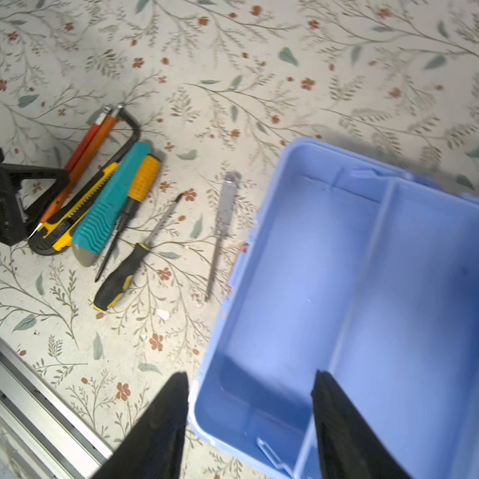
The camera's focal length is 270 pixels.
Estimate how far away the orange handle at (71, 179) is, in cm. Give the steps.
Actual size ≈ 15.4 cm
Opposite edges: (46, 220), (113, 116)
Apparent size = √((113 - 46)² + (220 - 116)²) = 124 px
Depth = focal length · actual size / apparent size = 270 · 15.4 / 124 = 33.5 cm
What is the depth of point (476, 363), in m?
0.206
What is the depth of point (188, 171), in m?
0.344
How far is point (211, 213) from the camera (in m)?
0.333
